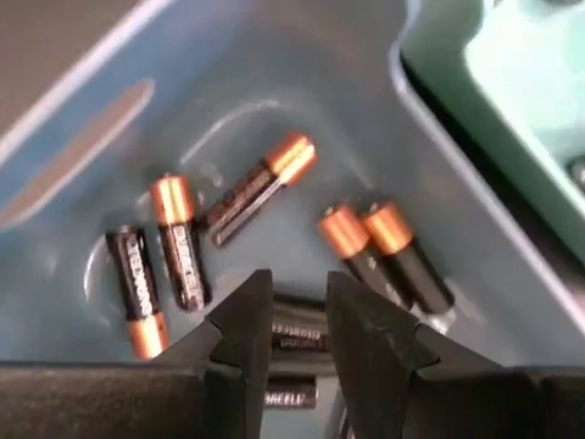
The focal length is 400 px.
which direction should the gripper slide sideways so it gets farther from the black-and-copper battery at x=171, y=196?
Right.

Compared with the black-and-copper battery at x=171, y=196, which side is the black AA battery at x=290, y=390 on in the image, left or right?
Right.

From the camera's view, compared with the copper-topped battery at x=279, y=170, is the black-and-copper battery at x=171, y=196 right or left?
Left.

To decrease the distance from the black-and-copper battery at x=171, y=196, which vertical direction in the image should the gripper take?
Up.

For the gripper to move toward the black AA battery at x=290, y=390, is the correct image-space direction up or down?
Down.

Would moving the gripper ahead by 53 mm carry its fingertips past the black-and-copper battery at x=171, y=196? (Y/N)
Y.

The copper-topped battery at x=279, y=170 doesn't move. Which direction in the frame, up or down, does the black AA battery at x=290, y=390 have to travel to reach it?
Up.

